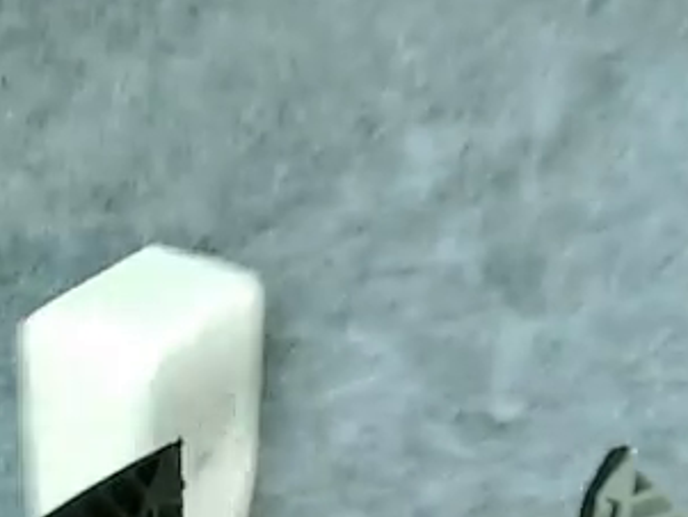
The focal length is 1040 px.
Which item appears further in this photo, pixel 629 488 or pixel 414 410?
pixel 414 410

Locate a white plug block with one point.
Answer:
(138, 392)

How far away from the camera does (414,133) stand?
142 millimetres

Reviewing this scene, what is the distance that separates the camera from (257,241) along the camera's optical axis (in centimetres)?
14.5

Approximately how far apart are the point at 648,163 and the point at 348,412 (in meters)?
0.054

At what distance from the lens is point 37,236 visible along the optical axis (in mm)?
142

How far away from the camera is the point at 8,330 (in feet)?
0.482

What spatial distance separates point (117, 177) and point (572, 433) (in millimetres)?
77

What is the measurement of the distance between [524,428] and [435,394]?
15mm

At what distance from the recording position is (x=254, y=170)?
0.466ft

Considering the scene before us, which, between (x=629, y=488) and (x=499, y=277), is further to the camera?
(x=499, y=277)

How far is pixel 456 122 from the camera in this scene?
5.60 inches

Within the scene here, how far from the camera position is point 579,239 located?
0.488ft

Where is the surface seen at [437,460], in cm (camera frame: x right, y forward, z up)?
(1.4, 15.9, -3.1)

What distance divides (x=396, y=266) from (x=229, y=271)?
0.024 m

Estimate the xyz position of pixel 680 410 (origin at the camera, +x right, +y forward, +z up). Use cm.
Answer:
(4.9, 16.0, -2.3)

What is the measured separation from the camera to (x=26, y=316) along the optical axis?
14.6cm
